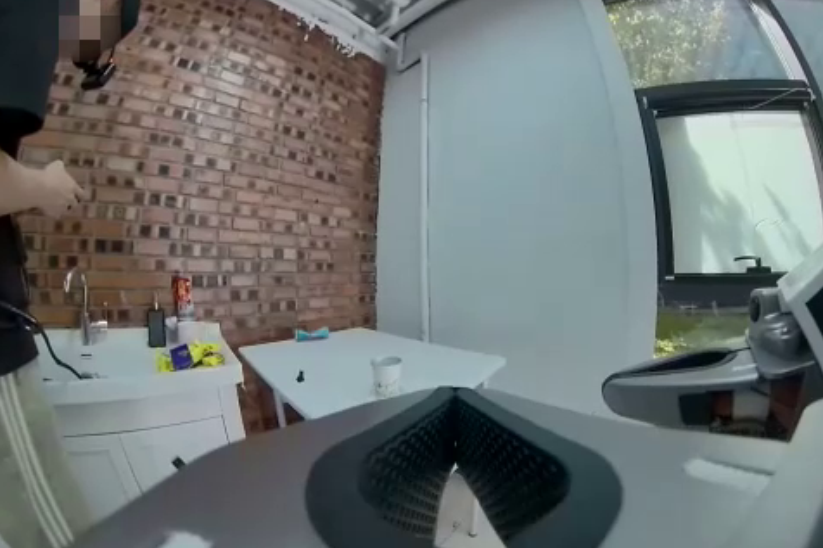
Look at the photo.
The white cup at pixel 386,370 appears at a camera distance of 54cm.
